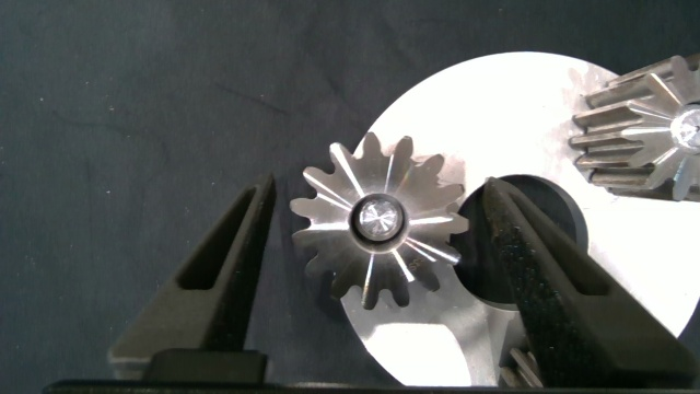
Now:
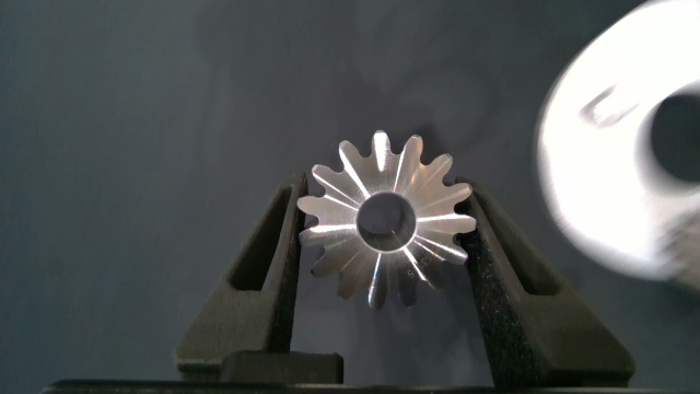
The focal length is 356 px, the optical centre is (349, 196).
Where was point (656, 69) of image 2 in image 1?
[447, 166]
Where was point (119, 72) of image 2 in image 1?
out of view
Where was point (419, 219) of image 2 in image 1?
moved
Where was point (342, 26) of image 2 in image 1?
[48, 179]
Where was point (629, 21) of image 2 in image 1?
[395, 112]
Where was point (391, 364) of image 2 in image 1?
out of view
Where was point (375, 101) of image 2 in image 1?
[111, 264]
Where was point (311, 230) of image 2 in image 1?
on the gripper
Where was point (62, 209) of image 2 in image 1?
out of view
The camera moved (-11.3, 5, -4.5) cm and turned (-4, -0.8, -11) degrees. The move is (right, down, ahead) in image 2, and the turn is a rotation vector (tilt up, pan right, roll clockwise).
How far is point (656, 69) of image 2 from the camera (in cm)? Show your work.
In image 1: (447, 166)
Lens distortion: small
Corrected for the turn = (447, 166) rotated by (4, 0.8, 11) degrees = (459, 161)
Disparity in x = 459 - 656 = -197 px
Pixels from centre = 459 - 349 = 110 px
Depth = (focal length * move right - pixels from centre * move ahead) / disparity = (356 * (-11.3) - 110 * (-4.5)) / (-197) = (-4022.8 - (-495)) / (-197) = -3527.8 / (-197) = 17.9 cm
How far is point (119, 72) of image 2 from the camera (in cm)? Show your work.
In image 1: out of view, so can't triangulate
Depth by eye ~ 19.9 cm
